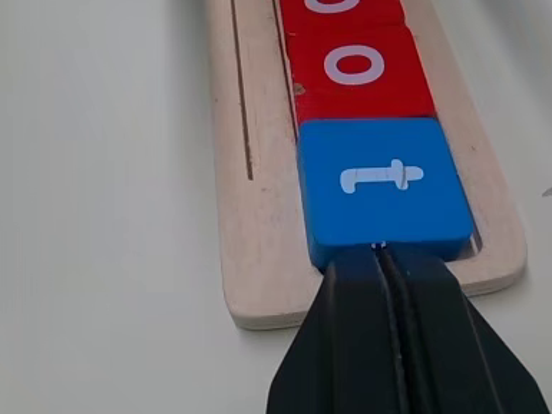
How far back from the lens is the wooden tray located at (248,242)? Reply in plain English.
That's 11.4 cm.
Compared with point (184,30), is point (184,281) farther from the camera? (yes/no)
no
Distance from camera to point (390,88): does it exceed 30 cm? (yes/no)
no
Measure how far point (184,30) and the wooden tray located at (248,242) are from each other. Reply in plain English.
Best guess: 8.0 cm.
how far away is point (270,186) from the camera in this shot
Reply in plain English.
12.0 cm, roughly.
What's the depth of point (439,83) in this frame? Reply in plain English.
Close to 13.5 cm.
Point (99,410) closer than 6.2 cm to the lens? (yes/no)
no
